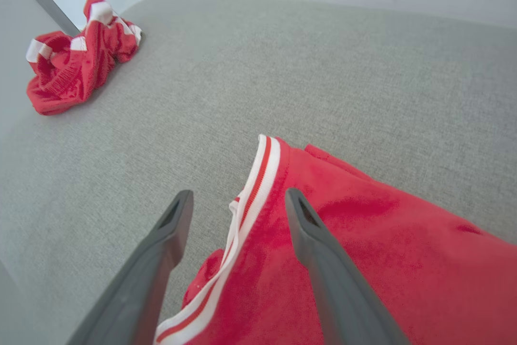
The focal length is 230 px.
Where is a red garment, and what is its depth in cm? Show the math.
Position in the image: (72, 63)
Endpoints: (29, 98), (117, 16)
Apparent size = √((117 - 29)² + (98 - 16)²) = 120 px
Physical size ≈ 16.1 cm
Depth = focal length · physical size / apparent size = 230 · 16.1 / 120 = 30.9 cm
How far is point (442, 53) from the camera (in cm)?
19.7
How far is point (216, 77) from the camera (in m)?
0.247
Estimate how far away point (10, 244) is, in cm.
25.7
